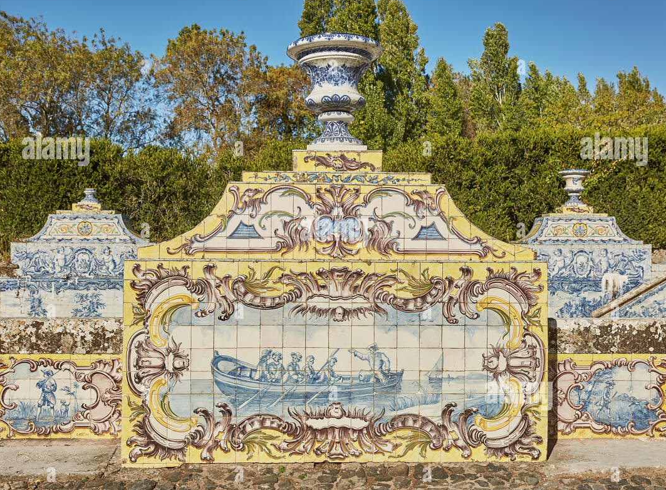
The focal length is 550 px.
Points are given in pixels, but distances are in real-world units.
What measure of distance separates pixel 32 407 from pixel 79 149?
10034 millimetres

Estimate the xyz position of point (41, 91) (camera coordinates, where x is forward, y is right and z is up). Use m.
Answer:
(20.94, -11.06, 5.80)

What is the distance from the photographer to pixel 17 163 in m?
12.7

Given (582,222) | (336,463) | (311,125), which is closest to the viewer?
(336,463)

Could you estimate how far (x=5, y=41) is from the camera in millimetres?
20993

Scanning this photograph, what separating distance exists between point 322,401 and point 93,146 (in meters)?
11.1

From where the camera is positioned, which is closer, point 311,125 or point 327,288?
point 327,288

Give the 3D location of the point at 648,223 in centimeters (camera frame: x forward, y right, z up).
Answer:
(1288, 742, 50)

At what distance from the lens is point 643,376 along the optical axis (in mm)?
4332

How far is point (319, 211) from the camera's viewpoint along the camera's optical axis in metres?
4.14

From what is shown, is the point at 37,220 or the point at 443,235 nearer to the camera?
the point at 443,235

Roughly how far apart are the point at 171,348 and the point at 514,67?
1057 inches

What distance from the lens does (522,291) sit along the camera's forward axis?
13.2 feet

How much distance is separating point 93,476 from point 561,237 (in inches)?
287

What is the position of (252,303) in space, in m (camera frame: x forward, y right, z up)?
(3.94, -0.58, -0.42)

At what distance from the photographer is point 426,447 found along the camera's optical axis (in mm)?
3932

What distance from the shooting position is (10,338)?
164 inches

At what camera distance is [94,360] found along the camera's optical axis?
13.9 feet

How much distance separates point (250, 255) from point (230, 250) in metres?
0.15

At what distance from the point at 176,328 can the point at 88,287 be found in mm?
4797

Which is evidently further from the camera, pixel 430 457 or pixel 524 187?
pixel 524 187

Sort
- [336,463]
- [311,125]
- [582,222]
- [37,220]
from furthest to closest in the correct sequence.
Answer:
[311,125] > [37,220] > [582,222] > [336,463]

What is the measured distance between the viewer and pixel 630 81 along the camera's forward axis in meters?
38.6
